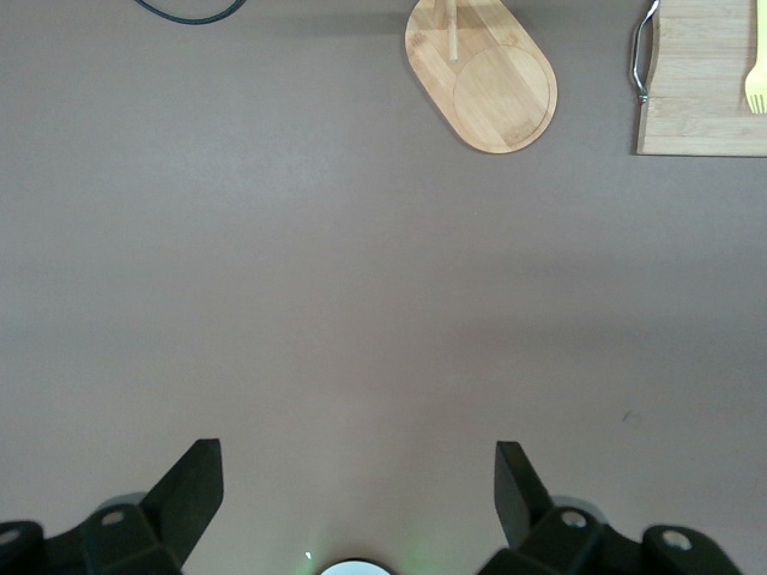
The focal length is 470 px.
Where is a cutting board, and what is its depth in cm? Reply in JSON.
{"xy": [494, 89], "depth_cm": 57.4}
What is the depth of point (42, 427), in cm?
69.3
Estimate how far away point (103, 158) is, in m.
0.617
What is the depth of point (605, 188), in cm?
59.9
